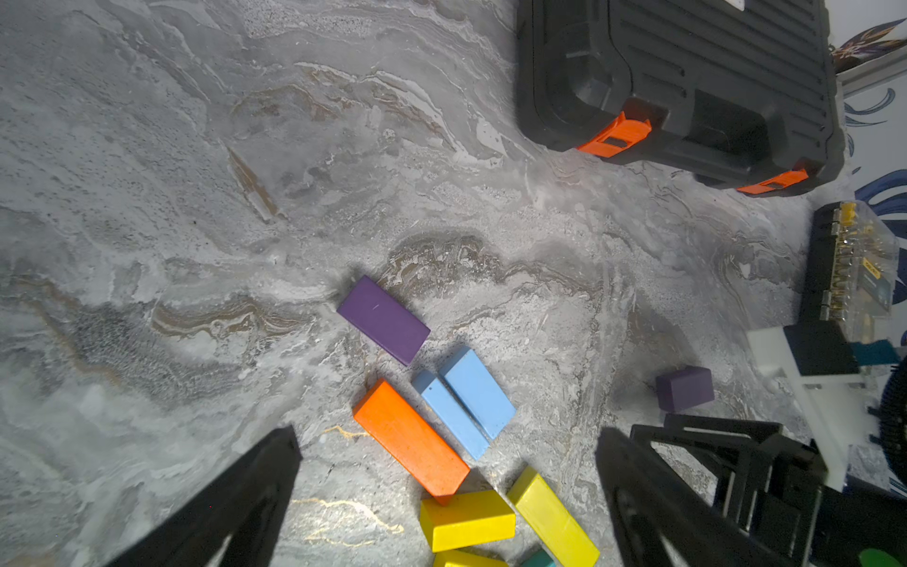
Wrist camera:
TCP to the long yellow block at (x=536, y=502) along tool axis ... 78 mm
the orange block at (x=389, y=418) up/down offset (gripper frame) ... down: 88 mm
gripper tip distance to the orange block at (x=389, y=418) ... 127 mm
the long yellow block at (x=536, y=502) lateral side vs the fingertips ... right
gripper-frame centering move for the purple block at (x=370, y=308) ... left: 51 mm, down: 29 mm
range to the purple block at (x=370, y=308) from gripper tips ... 130 mm
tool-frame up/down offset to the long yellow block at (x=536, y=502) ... down: 170 mm
